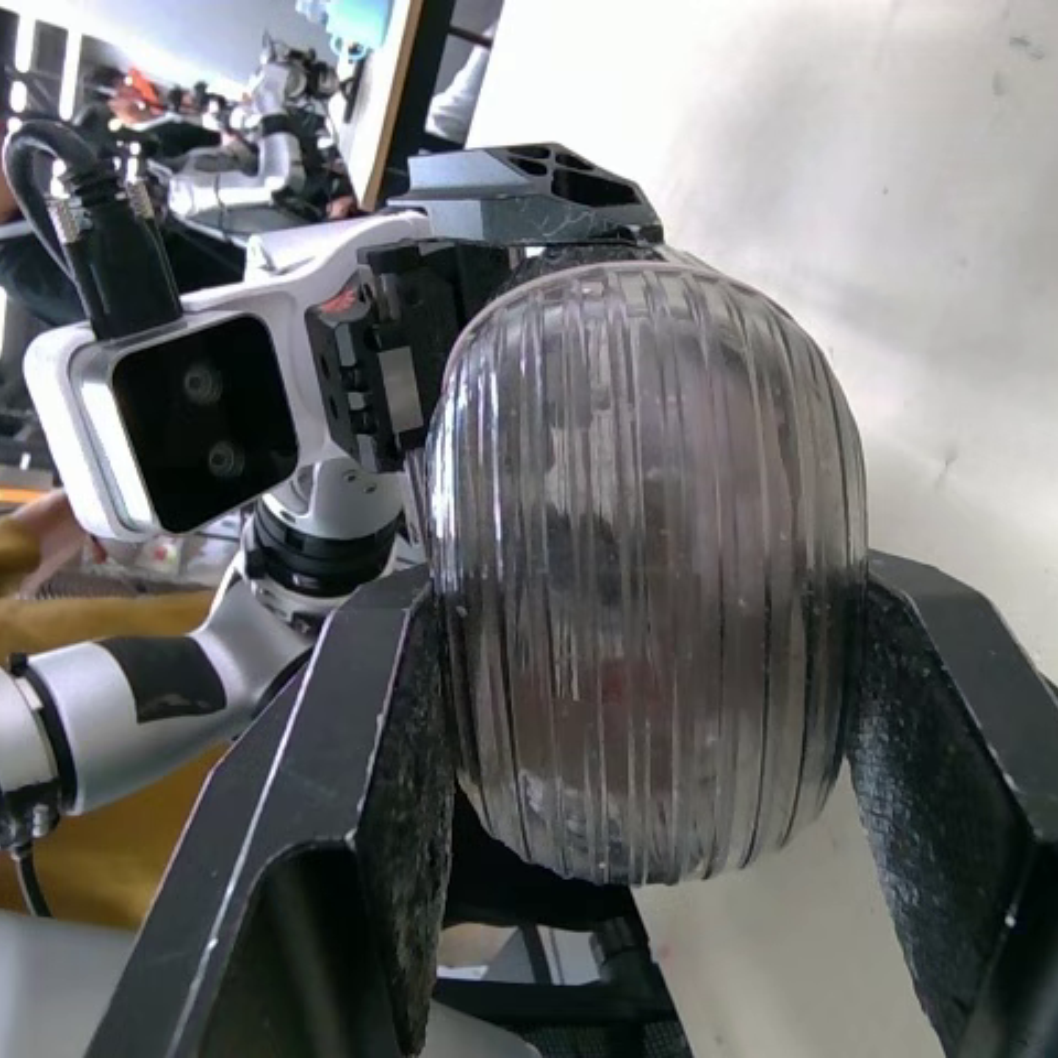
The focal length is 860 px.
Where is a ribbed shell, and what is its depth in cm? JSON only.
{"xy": [642, 552], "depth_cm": 7.7}
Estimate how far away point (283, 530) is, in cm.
33.8
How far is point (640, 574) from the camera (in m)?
0.078
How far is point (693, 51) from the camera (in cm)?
37.7
